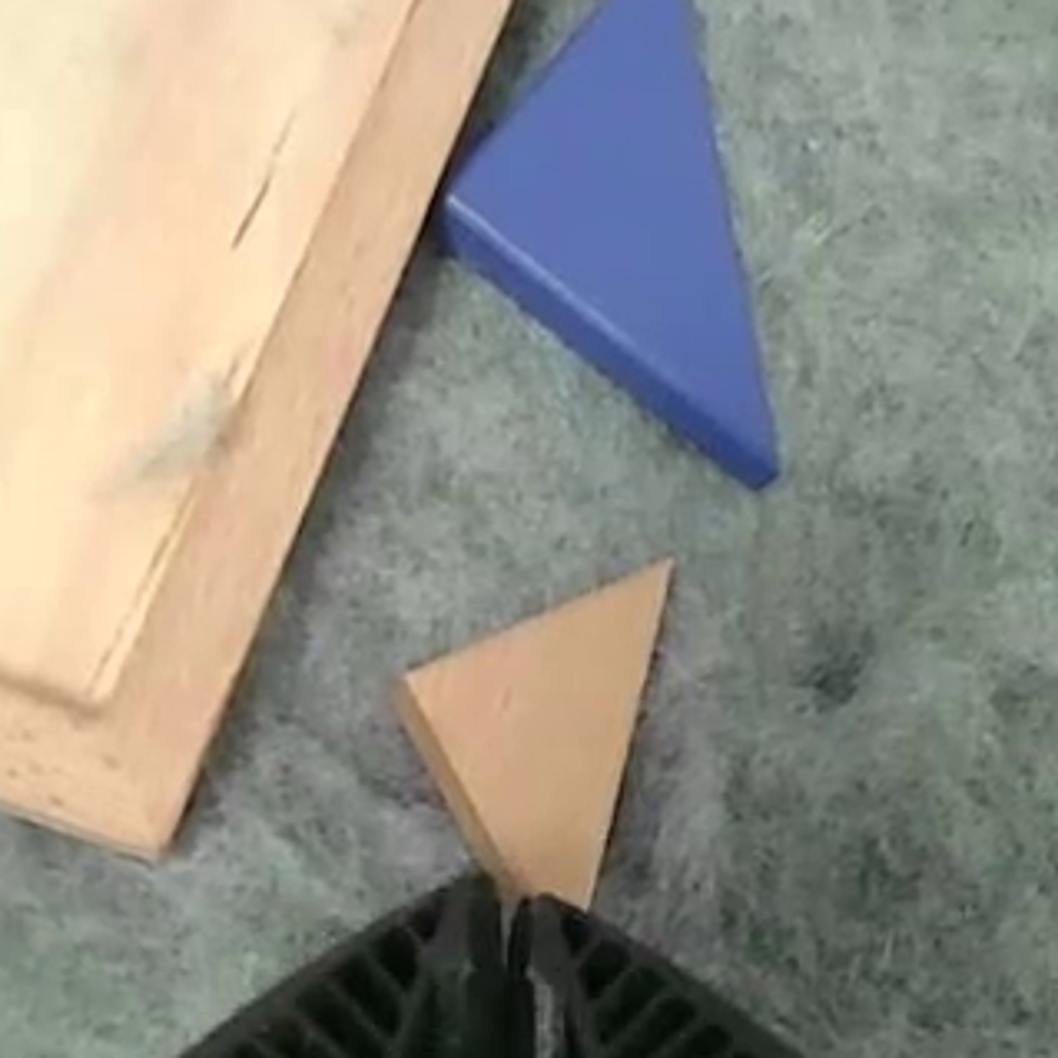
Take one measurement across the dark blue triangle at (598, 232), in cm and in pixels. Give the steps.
Physical span: about 3.3 cm
Endpoints: (461, 259), (731, 206)
Apparent span = sqrt((731 - 461)^2 + (259 - 206)^2) = 275 px
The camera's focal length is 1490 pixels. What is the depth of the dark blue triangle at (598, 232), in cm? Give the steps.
Distance from the camera = focal length * physical span / apparent span = 1490 * 3.3 / 275 = 17.9 cm
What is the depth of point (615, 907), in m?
0.160
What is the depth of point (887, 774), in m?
0.174
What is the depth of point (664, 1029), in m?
0.116
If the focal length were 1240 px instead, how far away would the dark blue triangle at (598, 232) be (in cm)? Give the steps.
Distance from the camera = focal length * physical span / apparent span = 1240 * 3.3 / 275 = 14.9 cm
